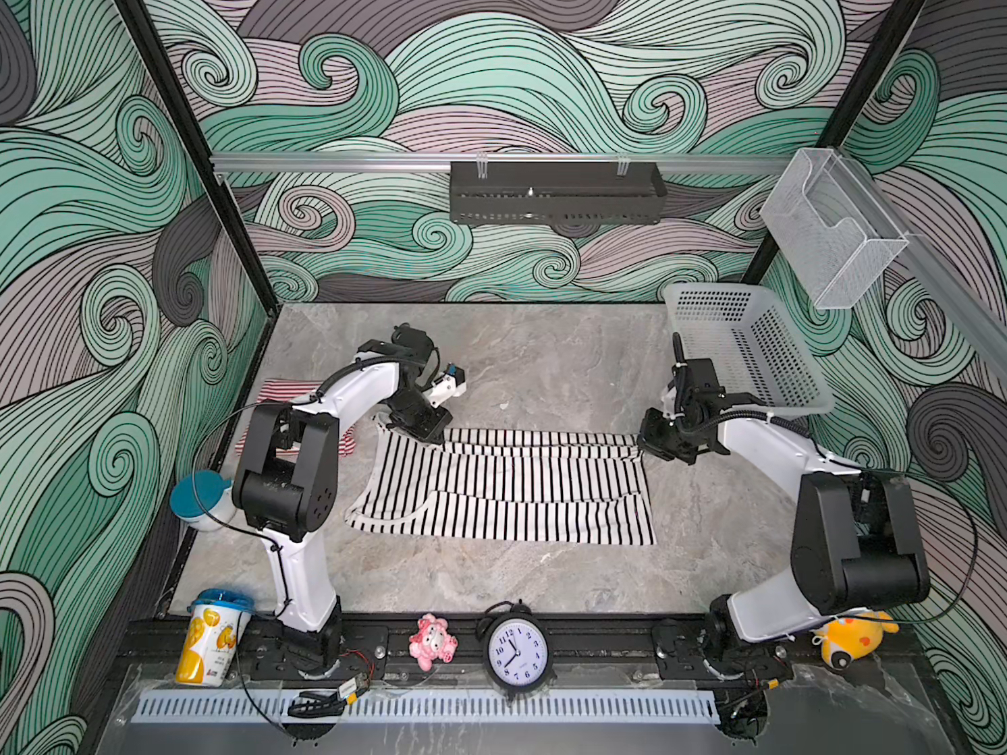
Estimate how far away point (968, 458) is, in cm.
68.9
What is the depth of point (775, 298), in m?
1.121
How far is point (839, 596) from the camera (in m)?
0.440
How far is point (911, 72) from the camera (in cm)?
77.3
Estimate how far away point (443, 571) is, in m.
0.830
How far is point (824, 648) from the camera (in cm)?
72.9
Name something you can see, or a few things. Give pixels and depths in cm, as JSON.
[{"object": "black alarm clock", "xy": [518, 650], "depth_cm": 73.0}, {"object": "white slotted cable duct", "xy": [695, 706], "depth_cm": 70.9}, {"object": "yellow drink cup", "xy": [218, 617], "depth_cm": 71.8}, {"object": "pink plush toy", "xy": [430, 641], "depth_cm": 72.6}]
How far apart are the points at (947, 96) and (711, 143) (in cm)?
33.6
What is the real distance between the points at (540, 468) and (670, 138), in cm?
68.7
